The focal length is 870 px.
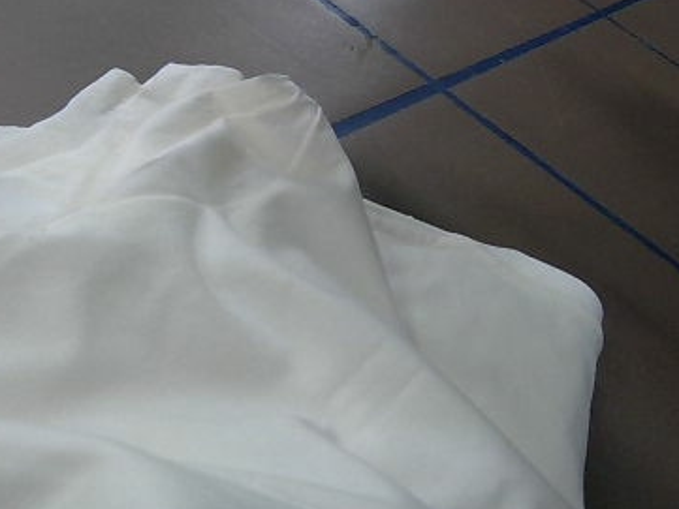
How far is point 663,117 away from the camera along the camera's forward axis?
0.729 metres

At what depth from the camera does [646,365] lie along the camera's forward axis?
428 millimetres

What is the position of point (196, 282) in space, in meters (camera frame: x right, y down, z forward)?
(-0.047, 0.009, 0.287)

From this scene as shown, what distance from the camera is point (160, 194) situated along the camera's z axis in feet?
1.018

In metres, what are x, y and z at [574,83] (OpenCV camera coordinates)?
(0.183, -0.134, 0.693)

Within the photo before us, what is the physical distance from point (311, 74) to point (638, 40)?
497 millimetres

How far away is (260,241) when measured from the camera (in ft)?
1.053

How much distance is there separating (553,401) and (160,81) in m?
0.207

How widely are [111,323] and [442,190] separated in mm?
244

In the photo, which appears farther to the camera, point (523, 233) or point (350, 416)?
point (523, 233)

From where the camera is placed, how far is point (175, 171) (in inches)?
12.58

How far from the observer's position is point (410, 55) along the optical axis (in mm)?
589

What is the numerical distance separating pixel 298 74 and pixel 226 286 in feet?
0.767

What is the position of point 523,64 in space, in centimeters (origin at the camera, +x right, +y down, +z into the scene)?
(14.0, -14.5, 67.6)

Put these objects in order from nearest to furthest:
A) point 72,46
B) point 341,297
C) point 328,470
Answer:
point 328,470, point 341,297, point 72,46

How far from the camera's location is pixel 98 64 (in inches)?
16.26

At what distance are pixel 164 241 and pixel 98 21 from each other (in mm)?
202

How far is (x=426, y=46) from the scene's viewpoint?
24.24 inches

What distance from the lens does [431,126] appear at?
0.522 m

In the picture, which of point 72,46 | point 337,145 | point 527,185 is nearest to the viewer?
point 337,145

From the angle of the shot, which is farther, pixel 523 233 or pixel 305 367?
pixel 523 233

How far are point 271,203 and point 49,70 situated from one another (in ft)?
0.442

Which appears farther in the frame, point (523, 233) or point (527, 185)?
point (527, 185)
